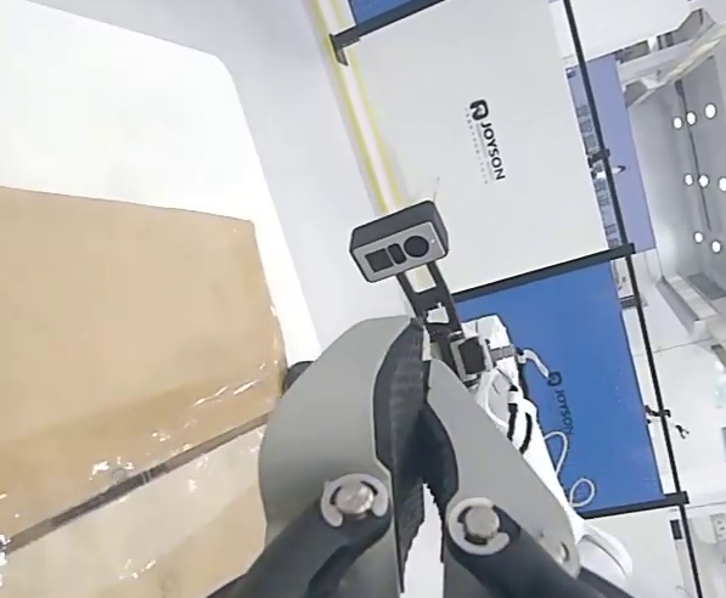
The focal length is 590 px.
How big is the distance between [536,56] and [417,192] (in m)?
0.849

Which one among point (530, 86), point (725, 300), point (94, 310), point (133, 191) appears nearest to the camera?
point (94, 310)

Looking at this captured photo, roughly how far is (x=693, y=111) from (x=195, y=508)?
22.332 ft

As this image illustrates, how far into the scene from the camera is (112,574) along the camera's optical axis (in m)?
0.212

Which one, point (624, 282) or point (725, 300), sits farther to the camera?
point (725, 300)

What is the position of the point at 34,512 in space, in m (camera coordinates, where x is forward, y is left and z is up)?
(0.192, 0.108, -0.070)

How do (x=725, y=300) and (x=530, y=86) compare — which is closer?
(x=530, y=86)

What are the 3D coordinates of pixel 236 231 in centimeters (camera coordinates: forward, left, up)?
(35.7, 7.4, 3.9)

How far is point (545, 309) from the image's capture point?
3.030 m

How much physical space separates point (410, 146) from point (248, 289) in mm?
2828

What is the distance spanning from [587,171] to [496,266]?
0.639 m

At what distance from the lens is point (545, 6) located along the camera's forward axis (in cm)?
269.5

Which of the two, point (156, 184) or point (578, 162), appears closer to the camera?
point (156, 184)

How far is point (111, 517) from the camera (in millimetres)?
219

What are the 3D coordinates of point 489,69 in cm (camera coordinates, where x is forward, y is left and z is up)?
(283.4, -60.2, 108.4)

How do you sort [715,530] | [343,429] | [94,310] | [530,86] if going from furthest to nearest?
1. [715,530]
2. [530,86]
3. [94,310]
4. [343,429]

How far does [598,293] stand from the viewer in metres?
2.925

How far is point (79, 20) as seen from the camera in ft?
1.705

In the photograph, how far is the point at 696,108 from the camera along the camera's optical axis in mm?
5757

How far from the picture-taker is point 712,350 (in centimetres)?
573.0

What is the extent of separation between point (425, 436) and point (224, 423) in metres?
0.201

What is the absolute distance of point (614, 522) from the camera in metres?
3.202

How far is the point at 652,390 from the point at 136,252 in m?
3.328
